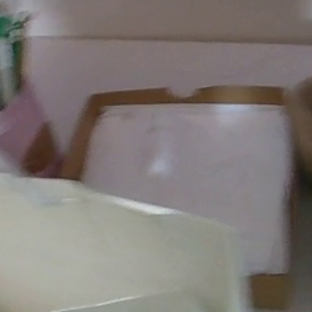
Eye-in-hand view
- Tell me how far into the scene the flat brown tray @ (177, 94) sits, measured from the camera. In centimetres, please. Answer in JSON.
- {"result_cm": 58.1}
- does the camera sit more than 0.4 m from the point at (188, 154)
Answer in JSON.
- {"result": true}
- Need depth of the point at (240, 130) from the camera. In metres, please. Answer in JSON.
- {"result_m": 0.545}
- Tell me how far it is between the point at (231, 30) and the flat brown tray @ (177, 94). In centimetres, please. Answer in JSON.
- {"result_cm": 16.3}
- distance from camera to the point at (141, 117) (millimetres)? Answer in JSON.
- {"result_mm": 587}
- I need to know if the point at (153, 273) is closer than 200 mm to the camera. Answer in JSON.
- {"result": false}
